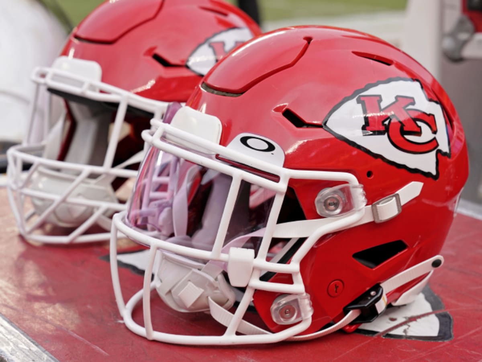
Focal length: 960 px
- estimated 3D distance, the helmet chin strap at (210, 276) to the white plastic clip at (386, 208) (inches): 6
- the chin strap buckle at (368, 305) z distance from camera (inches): 32
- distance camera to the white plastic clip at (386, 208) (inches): 31
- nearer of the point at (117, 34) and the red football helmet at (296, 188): red football helmet at (296, 188)
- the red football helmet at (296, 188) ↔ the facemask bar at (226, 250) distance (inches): 3
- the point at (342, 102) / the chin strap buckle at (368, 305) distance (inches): 7
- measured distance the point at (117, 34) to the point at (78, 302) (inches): 12
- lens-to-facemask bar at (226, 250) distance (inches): 31
